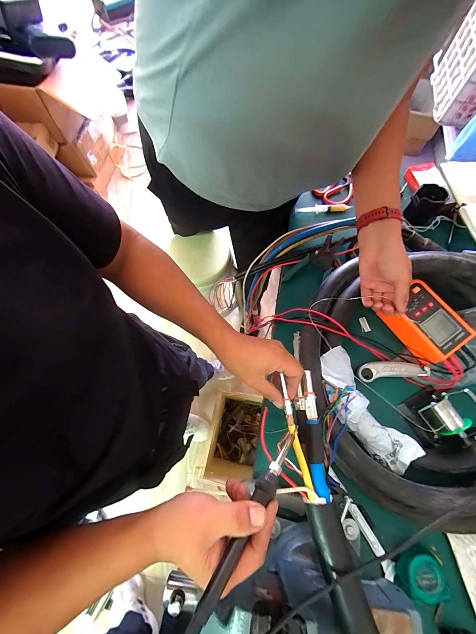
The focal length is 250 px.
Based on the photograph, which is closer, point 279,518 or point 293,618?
point 293,618

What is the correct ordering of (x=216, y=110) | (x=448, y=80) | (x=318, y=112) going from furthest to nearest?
(x=448, y=80)
(x=216, y=110)
(x=318, y=112)

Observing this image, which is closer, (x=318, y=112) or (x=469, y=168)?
(x=318, y=112)

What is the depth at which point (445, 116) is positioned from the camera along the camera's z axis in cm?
101.0

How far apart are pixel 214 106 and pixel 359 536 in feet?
2.342

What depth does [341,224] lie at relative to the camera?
0.626 metres

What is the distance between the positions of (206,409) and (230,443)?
0.775 feet

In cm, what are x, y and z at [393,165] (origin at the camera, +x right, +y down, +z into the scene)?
(28.2, -27.5, 45.6)

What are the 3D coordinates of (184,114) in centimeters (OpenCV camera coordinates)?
(-8.3, -31.4, 39.0)

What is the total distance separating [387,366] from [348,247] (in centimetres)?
31.2

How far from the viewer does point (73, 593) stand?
8.91 inches

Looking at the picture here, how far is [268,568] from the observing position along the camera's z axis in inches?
14.76

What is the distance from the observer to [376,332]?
570mm

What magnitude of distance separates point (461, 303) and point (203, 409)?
1.154 metres

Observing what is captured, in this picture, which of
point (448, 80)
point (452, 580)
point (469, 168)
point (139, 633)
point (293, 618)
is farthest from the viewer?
point (448, 80)

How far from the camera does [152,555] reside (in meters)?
0.243

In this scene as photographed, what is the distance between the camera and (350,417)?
17.18 inches

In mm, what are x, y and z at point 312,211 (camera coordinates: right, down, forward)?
(204, -289, 691)

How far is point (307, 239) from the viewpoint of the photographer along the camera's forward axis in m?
0.633

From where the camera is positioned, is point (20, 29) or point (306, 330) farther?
point (20, 29)

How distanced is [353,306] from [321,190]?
363 millimetres

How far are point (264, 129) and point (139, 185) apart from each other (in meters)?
2.040

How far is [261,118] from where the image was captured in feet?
1.137
